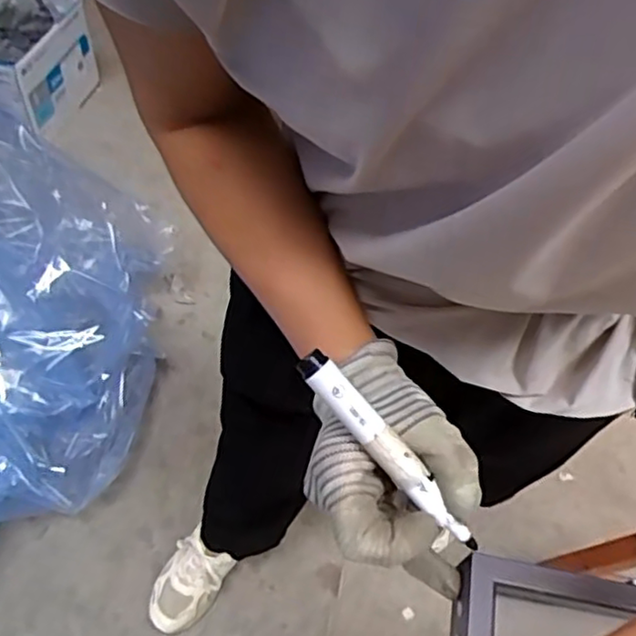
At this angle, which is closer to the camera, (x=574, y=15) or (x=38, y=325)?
(x=574, y=15)

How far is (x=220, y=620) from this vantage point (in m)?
1.112

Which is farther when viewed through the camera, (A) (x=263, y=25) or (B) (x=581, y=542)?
(B) (x=581, y=542)

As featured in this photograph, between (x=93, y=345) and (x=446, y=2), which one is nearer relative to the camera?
(x=446, y=2)

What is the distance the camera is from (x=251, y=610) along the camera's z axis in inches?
44.46

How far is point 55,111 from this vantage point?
1596 millimetres

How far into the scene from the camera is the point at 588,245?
0.255 m

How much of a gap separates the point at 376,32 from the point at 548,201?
82 mm

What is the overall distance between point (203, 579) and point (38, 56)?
4.045 feet

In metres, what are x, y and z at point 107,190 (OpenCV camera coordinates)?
(-0.390, -0.236, 1.208)

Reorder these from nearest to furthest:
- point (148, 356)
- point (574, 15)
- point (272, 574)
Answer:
point (574, 15) < point (272, 574) < point (148, 356)

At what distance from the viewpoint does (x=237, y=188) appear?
0.375 meters

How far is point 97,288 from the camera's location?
1222 millimetres

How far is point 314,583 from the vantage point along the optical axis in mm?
1150

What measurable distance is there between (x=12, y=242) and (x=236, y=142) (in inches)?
41.51

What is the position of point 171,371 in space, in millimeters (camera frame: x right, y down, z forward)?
(-300, 109, 1332)

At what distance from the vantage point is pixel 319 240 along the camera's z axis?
0.392 m

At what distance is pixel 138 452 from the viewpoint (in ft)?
4.055

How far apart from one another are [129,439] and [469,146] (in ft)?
3.597

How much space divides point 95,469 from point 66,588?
20.1 cm

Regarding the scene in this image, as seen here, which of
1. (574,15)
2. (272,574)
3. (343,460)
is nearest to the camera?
(574,15)

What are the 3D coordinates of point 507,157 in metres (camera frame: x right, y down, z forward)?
(0.073, -0.062, 0.250)

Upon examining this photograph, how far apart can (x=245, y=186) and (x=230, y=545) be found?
32.81 inches
